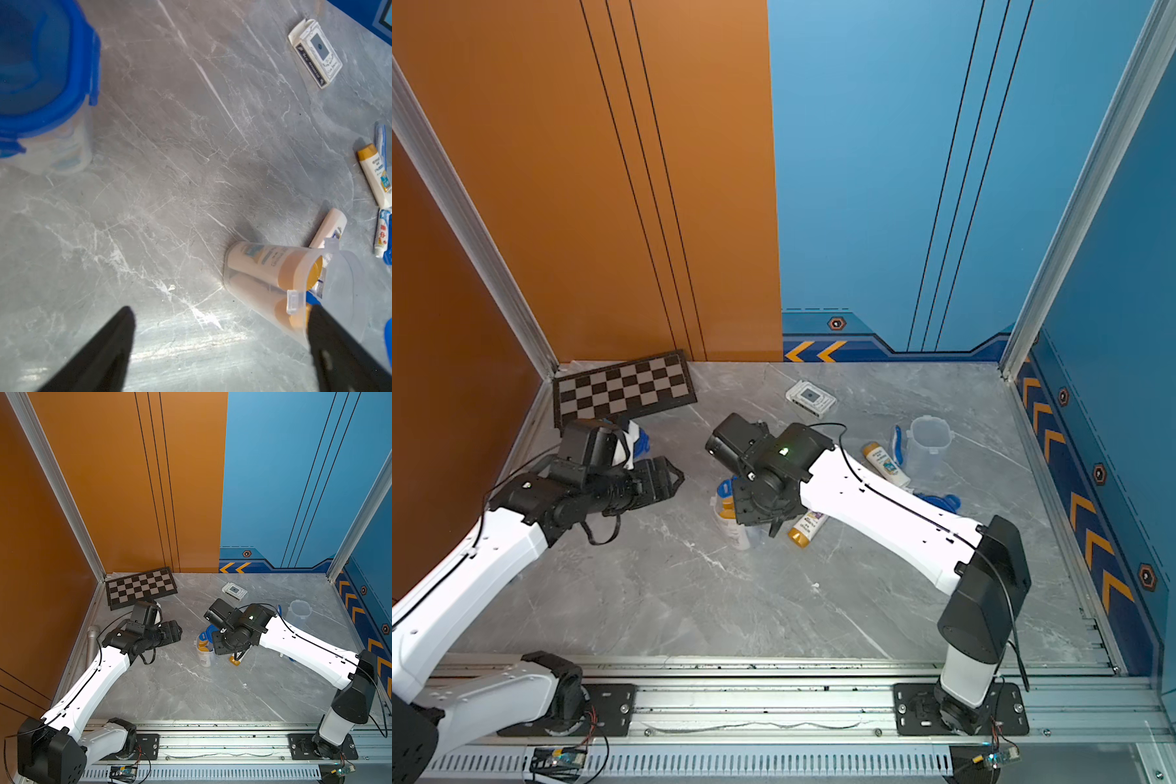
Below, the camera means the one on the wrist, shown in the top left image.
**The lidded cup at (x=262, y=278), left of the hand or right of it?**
right

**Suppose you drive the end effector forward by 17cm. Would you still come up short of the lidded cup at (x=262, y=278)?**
no

